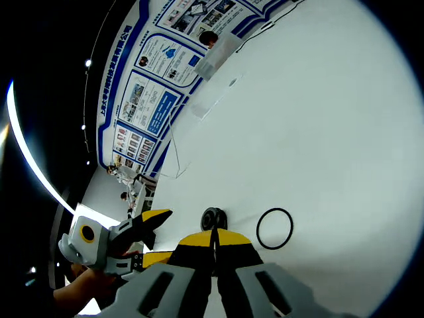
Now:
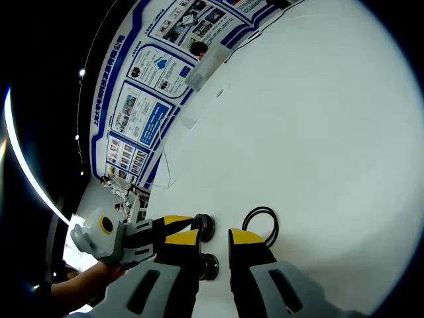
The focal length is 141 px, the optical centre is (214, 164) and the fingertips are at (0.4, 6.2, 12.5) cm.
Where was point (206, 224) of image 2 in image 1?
[218, 218]
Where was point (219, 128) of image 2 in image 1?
[232, 118]
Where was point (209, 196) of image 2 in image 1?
[220, 188]
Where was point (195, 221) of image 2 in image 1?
[207, 216]
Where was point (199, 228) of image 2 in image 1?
[211, 224]
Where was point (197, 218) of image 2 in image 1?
[209, 212]
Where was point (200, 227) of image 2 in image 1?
[212, 222]
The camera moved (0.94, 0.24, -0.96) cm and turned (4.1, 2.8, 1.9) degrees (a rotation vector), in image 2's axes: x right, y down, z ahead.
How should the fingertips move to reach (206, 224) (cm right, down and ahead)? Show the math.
Same point in image 1: (218, 218)
Lens distortion: small
Without the rotation = (218, 218) rotated by (-4.1, -2.8, -1.9) degrees = (213, 230)
Shift in x = 213 - 206 = 7 px, too small to triangulate
Depth by eye ≈ 18.7 cm
Right of the camera ≈ -1.2 cm
Down from the camera ≈ 8.5 cm
From the fingertips = (right, down, depth) - fingertips = (-1.2, 8.5, 18.7) - (0.4, 6.2, 12.5) = (-1.6, 2.3, 6.2) cm
If I closed now, would that point be between the fingertips? no
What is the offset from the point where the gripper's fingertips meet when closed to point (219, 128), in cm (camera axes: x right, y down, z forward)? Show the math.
Same point in image 1: (232, 118)
Lens distortion: small
Without the rotation = (232, 118) rotated by (-4.1, -2.8, -1.9) degrees = (223, 129)
Shift in x = 223 - 219 = 4 px, too small to triangulate
Depth by eye ≈ 33.1 cm
Right of the camera ≈ 1.1 cm
Down from the camera ≈ -8.7 cm
From the fingertips = (right, down, depth) - fingertips = (1.1, -8.7, 33.1) - (0.4, 6.2, 12.5) = (0.7, -14.9, 20.6) cm
If I closed now, would that point be between the fingertips? no
